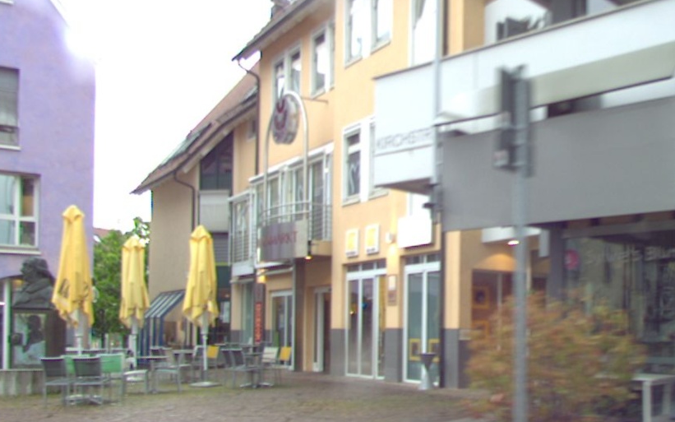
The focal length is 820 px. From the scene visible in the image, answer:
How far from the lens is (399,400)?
579 inches

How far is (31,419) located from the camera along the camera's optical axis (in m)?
12.9

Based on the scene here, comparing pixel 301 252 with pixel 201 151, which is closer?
pixel 301 252

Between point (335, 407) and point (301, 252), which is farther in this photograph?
point (301, 252)

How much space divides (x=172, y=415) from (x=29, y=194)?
14.4 metres

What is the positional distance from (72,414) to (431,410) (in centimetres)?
574

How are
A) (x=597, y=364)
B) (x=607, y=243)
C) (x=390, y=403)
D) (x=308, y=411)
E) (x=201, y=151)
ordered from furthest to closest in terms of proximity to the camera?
1. (x=201, y=151)
2. (x=390, y=403)
3. (x=308, y=411)
4. (x=607, y=243)
5. (x=597, y=364)

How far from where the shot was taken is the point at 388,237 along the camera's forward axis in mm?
19236

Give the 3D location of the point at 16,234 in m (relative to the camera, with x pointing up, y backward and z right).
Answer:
(-0.75, -24.71, -9.01)

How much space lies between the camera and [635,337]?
6441 mm

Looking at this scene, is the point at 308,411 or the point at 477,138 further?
the point at 308,411

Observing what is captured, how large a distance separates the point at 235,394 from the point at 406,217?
5386mm

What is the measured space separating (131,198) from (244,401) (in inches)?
1002

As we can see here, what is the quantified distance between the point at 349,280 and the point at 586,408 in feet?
50.7

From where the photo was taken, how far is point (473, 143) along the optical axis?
28.7 ft

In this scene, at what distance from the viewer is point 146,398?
16264 millimetres

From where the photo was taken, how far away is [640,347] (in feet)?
21.0

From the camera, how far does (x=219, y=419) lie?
11895mm

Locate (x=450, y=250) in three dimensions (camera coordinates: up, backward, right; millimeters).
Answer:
(-790, -17031, 2388)

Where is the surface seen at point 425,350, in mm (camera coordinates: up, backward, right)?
(-2948, -17752, 1931)

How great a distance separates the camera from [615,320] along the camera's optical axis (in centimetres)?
619

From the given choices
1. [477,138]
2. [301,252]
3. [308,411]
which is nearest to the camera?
[477,138]

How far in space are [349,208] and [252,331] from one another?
10.4m
